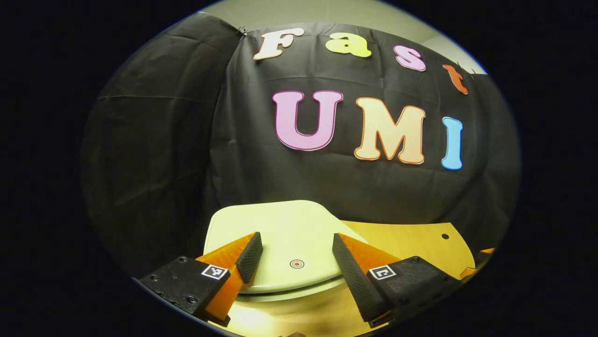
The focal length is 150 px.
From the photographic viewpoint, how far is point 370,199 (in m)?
0.612

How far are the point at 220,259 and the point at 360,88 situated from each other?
0.710m

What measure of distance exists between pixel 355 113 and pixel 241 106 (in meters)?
0.550

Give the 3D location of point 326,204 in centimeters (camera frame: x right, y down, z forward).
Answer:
(13.2, 18.6, 67.2)

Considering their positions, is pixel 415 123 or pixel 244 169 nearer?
pixel 415 123

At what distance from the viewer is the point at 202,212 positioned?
711mm

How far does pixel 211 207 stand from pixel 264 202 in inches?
15.31

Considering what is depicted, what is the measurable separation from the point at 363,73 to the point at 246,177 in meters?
0.818

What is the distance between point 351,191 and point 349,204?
74 mm

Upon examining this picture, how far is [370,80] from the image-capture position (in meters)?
0.481

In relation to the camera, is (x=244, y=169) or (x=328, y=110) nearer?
(x=328, y=110)

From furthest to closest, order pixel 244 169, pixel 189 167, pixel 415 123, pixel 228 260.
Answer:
1. pixel 244 169
2. pixel 189 167
3. pixel 415 123
4. pixel 228 260

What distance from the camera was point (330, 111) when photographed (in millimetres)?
557

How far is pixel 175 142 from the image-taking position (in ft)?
1.460

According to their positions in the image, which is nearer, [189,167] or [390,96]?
[390,96]

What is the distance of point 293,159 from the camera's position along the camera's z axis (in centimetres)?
64.9

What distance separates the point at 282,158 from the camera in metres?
0.660

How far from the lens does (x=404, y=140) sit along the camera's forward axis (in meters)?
0.501

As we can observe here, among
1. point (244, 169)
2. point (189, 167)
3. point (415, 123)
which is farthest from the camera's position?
point (244, 169)

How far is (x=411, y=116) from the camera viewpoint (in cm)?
46.2

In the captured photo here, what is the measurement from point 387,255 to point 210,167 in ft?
2.953

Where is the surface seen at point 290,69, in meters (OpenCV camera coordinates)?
(-0.038, -0.545, 0.550)

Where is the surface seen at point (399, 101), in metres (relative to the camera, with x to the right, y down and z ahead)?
(0.440, -0.339, 0.467)
